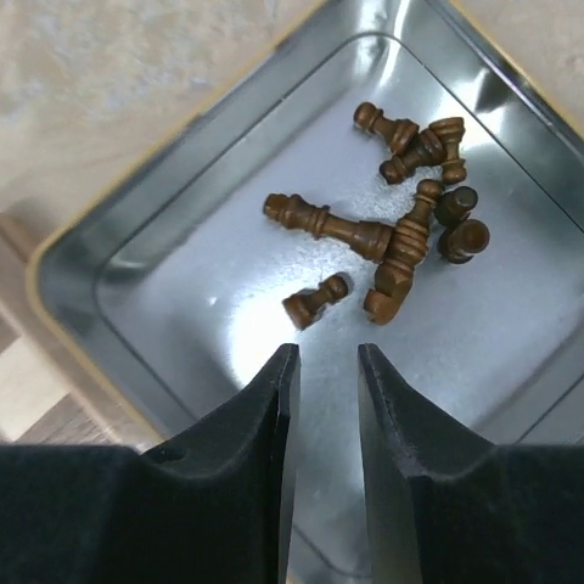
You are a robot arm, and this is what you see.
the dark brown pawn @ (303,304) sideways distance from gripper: left by 11mm
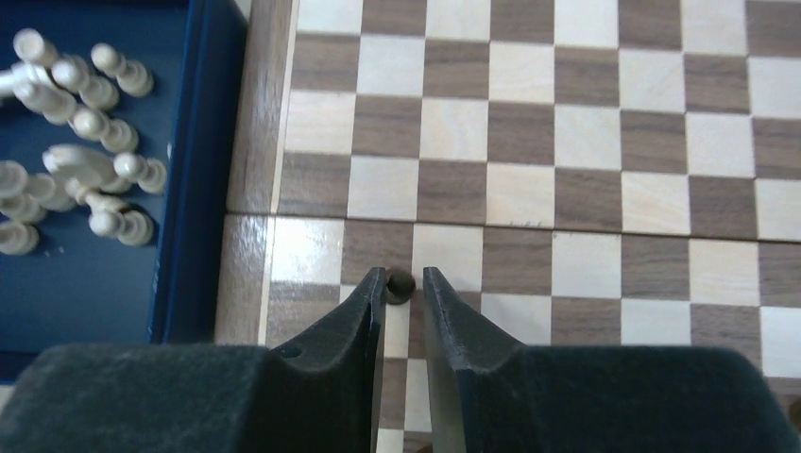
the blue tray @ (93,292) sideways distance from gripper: left by 155mm
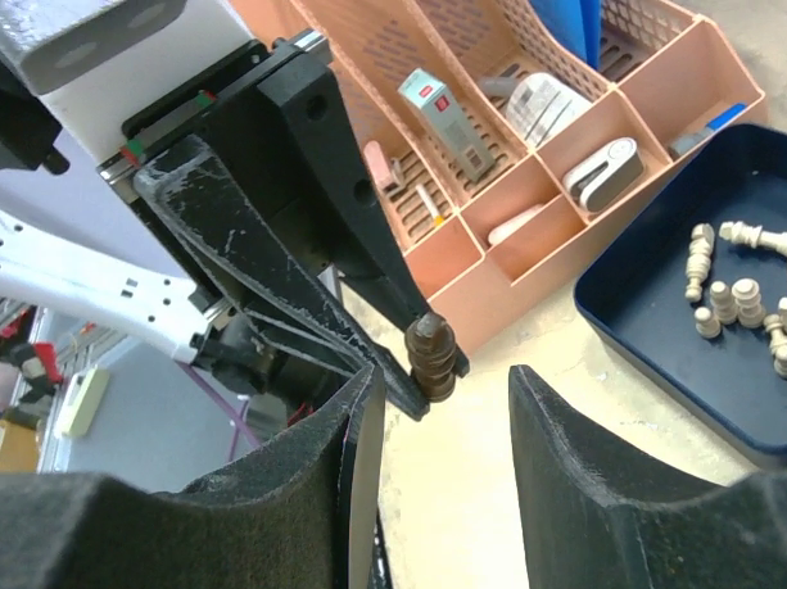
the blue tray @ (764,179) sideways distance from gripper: right by 245mm
